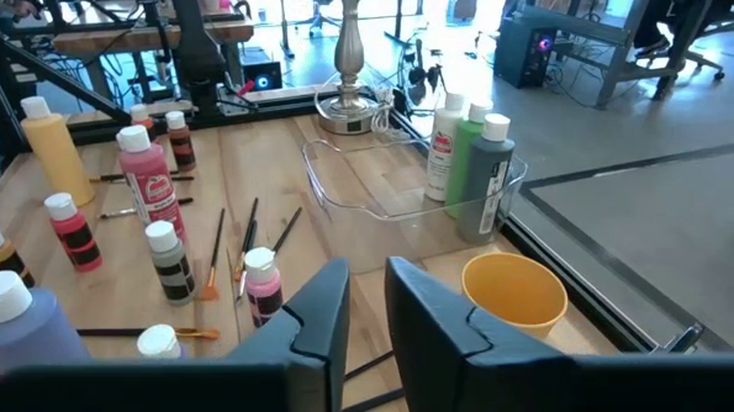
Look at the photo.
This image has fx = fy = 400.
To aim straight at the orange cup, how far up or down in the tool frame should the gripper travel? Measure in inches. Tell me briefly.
Should be 5.3 inches down.

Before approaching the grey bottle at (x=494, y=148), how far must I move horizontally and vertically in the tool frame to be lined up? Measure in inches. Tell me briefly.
Move the gripper 6.5 inches right and 1.5 inches down.

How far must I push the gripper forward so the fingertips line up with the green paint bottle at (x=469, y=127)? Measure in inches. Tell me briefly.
15.6 inches or so.

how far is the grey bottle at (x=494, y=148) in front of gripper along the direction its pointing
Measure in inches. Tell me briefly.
About 13.8 inches along the axis.

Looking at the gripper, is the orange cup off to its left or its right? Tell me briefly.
Right, I think.

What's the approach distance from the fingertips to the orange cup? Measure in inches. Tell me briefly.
About 8.5 inches, forward only.

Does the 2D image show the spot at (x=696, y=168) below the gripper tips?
No.

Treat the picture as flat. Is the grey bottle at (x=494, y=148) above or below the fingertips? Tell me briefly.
The grey bottle at (x=494, y=148) appears above the fingertips in the picture.

